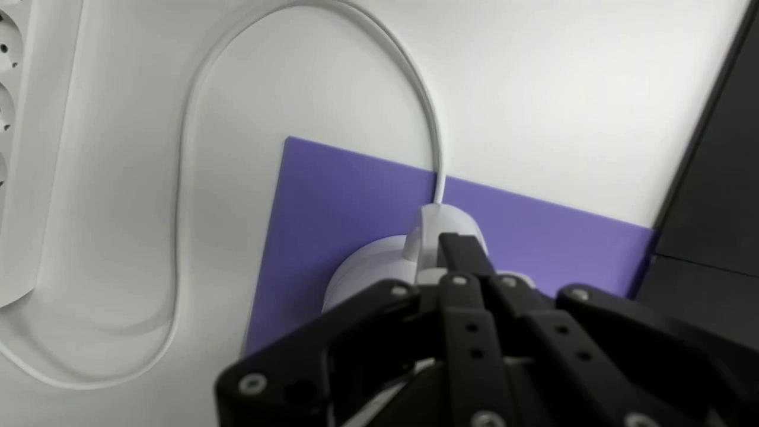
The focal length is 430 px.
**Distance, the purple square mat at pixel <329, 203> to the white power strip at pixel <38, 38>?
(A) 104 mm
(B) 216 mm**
B

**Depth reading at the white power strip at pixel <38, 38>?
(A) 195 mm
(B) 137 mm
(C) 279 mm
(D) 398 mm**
C

